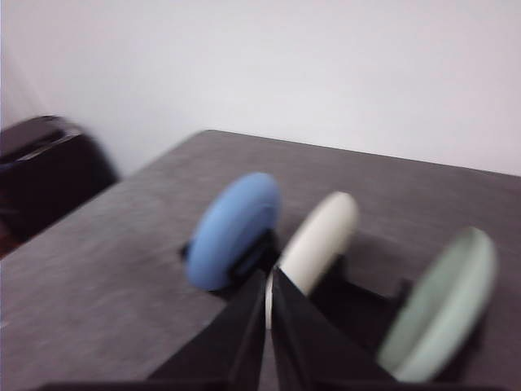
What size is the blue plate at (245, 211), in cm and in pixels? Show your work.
Real size ≈ 18.9 cm
Opposite edges: (190, 282), (272, 177)
Size in the image = √((272 - 190)² + (282 - 177)²) = 133 px
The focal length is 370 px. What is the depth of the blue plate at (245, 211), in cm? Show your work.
Depth = focal length · real size / size in the image = 370 · 18.9 / 133 = 52.6 cm
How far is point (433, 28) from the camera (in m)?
0.616
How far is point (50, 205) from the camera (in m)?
1.677
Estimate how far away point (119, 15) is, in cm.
109.9
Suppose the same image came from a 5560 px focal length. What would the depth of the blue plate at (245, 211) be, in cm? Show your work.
Depth = focal length · real size / size in the image = 5560 · 18.9 / 133 = 790.1 cm
